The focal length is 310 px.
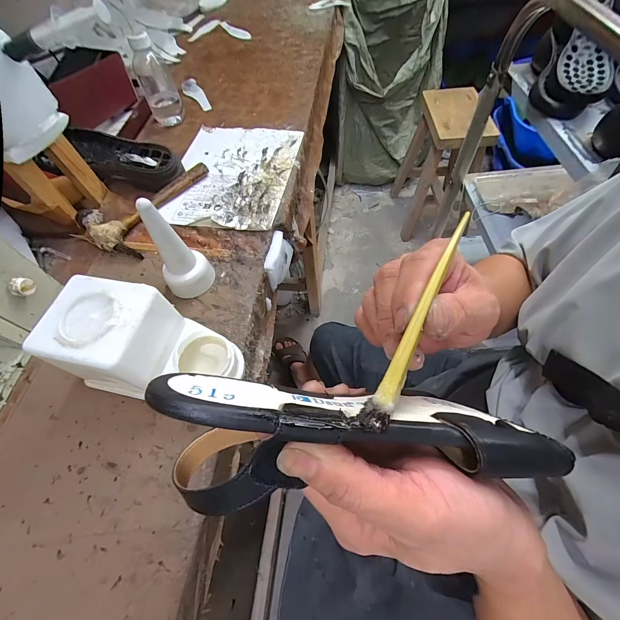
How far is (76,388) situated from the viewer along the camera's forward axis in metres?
0.41

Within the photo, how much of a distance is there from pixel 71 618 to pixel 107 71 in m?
0.97

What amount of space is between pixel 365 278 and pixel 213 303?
91.5 cm

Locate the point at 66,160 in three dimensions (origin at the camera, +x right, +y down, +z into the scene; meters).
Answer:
(-0.399, -0.245, 0.503)

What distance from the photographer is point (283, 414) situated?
0.419 ft

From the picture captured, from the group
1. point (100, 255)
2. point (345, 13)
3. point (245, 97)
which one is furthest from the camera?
point (345, 13)

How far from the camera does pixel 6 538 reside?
12.93 inches

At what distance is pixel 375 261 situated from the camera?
1301 millimetres

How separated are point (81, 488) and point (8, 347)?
0.787 ft

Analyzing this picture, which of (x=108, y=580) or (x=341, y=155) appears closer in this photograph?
(x=108, y=580)

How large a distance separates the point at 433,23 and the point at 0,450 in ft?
5.09

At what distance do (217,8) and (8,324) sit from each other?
1.29 meters

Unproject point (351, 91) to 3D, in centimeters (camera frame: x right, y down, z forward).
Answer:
(16.5, -87.4, 122.8)

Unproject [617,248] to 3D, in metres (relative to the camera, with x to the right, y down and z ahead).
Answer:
(0.227, -0.045, 0.226)

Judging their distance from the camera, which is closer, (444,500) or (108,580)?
(444,500)

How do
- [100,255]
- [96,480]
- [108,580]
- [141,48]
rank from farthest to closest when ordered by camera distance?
[141,48], [100,255], [96,480], [108,580]

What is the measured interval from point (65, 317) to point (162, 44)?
1019 mm

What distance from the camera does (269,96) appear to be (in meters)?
0.75

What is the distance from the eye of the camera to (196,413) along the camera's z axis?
11.6 cm

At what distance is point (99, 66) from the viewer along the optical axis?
0.70 m

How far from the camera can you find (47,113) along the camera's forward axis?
445 mm

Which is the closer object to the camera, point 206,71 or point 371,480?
point 371,480

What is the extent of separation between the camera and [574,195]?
19.95 inches
